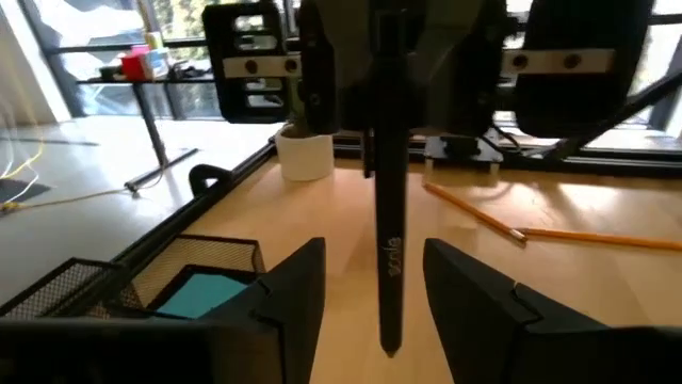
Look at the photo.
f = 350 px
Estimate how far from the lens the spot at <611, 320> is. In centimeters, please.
approx. 30.5 centimeters
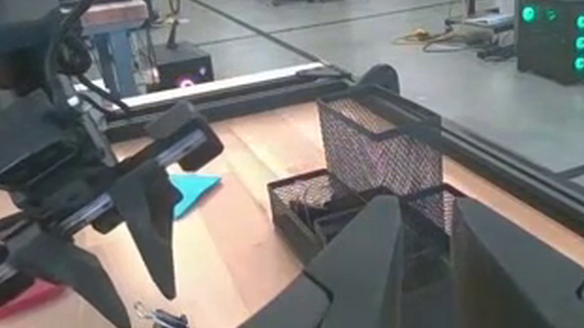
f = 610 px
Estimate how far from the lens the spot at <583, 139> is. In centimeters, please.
approx. 254.0 centimeters
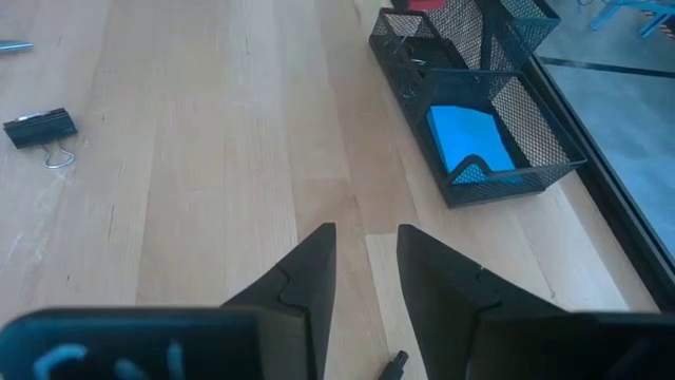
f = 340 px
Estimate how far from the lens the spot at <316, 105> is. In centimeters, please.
approx. 29.9 centimeters
